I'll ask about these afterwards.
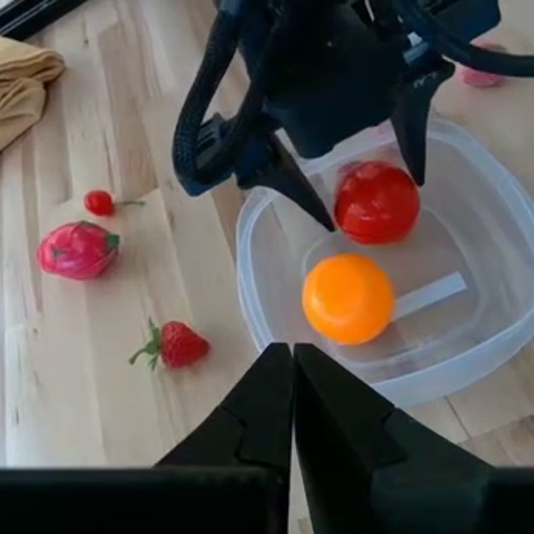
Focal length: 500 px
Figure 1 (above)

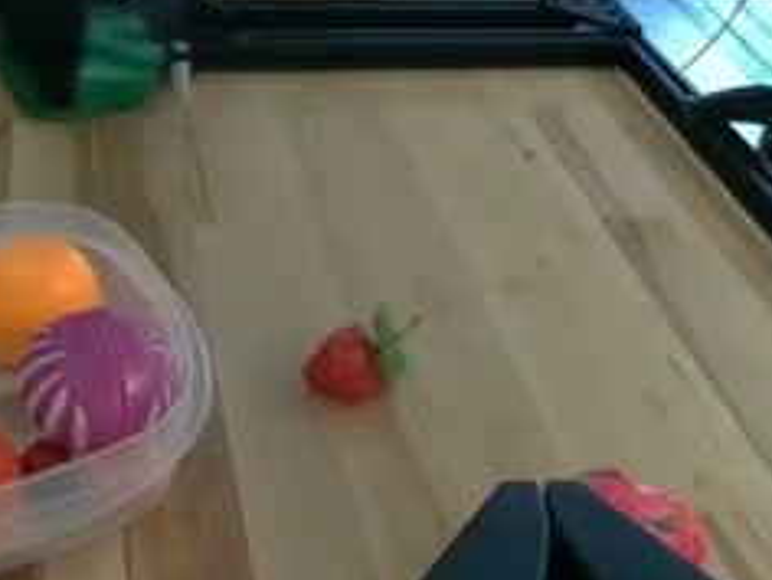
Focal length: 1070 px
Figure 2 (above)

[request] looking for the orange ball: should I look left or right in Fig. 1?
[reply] right
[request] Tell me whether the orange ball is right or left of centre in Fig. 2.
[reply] left
